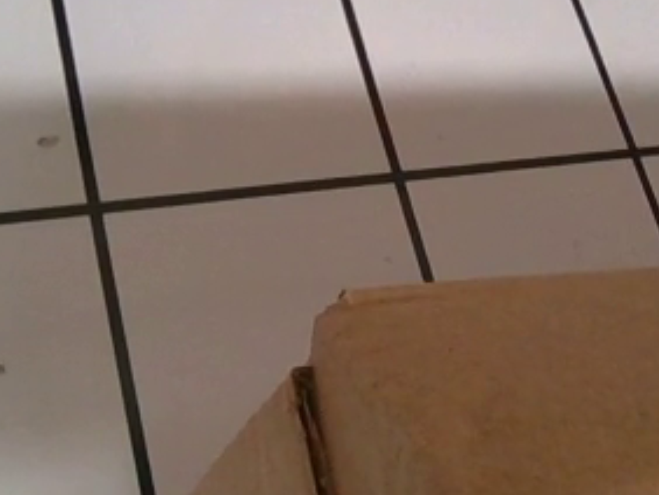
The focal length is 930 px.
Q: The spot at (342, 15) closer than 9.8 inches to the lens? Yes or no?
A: no
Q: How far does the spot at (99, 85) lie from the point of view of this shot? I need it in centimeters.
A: 29.6 centimeters
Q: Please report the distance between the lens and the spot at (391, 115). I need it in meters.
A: 0.322 meters
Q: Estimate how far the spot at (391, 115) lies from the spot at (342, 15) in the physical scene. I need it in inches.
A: 1.7 inches
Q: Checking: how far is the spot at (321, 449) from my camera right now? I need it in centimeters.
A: 12.1 centimeters
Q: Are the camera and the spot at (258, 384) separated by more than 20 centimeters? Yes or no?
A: yes
